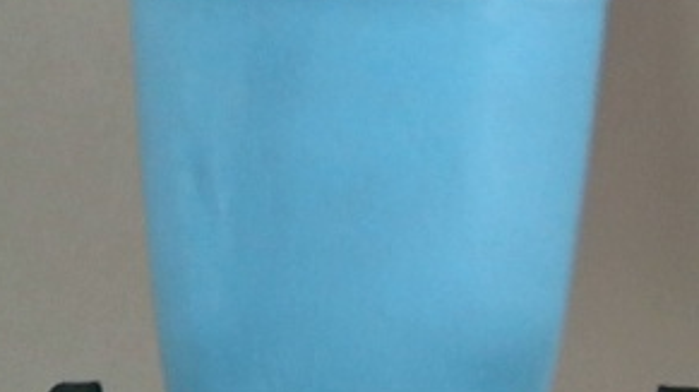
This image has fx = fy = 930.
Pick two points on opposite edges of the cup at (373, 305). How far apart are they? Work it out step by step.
Actual size ≈ 7.1 cm
Opposite edges: (154, 305), (565, 305)
Apparent size = 565 − 154 = 411 px
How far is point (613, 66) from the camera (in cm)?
51.7
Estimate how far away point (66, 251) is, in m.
0.453
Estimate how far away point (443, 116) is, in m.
0.140
